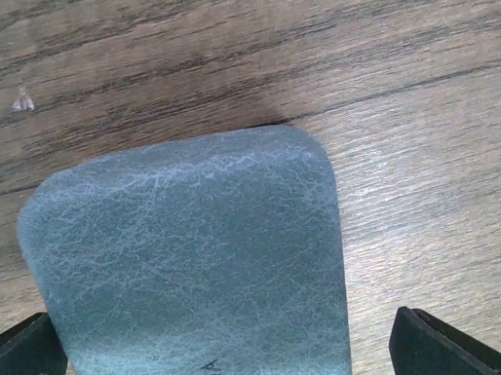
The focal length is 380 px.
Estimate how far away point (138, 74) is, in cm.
9.7
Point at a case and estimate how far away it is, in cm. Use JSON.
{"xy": [194, 278], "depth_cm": 8.1}
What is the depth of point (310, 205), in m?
0.077
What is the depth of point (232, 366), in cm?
8.8
